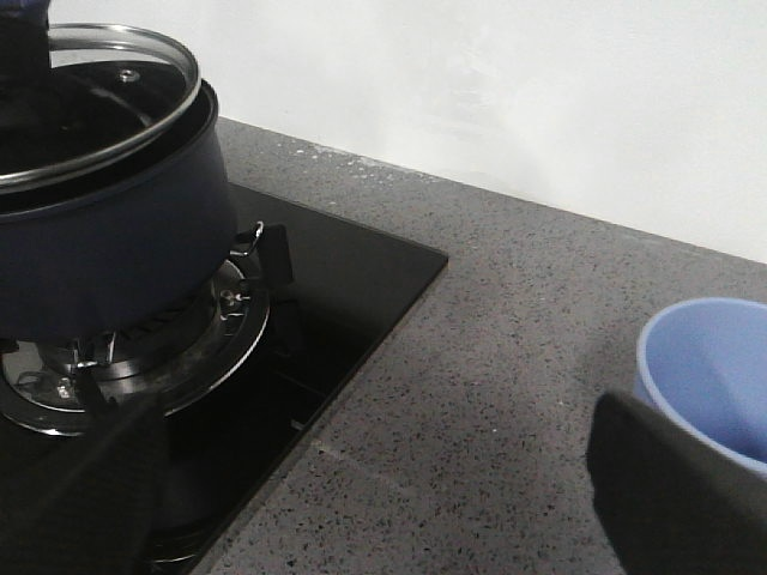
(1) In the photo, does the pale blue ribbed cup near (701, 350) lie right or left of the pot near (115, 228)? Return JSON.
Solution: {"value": "right"}
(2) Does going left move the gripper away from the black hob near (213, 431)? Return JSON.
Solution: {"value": false}
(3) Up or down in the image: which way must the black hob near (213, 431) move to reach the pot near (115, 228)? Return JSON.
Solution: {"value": "up"}
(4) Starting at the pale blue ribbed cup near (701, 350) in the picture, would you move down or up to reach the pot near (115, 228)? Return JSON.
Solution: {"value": "up"}
